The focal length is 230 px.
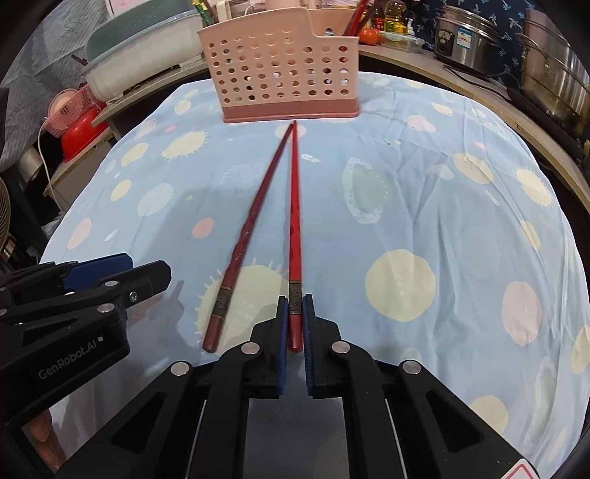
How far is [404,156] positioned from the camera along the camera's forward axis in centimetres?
18.8

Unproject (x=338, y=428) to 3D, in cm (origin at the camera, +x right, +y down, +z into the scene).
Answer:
(2.1, 9.0, 8.7)

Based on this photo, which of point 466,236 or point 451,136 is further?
point 451,136

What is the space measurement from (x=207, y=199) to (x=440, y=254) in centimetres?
18.6

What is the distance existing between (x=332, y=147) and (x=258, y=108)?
0.12 m

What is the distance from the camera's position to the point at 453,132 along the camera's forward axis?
21.1 centimetres

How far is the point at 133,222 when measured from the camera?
0.597 feet

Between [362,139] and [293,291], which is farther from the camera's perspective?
[362,139]

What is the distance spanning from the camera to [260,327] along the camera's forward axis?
0.303 feet

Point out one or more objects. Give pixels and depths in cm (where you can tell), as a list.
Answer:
- darker chopstick (247,230): 15.6 cm
- red bowl (77,136)
- brighter red chopstick (294,221): 15.7 cm
- pink perforated utensil basket (280,70): 20.1 cm
- grey-green tub (140,48)

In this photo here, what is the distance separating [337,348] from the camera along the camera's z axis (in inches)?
2.91

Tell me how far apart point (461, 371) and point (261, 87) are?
1.066ft

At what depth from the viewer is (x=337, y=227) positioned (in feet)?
0.50

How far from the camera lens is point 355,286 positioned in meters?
0.13

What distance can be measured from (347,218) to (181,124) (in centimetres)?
30.6

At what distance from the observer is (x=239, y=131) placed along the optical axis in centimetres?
24.5

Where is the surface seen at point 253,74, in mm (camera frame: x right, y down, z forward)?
(-51, -203, 208)

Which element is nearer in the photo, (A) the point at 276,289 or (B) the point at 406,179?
(A) the point at 276,289
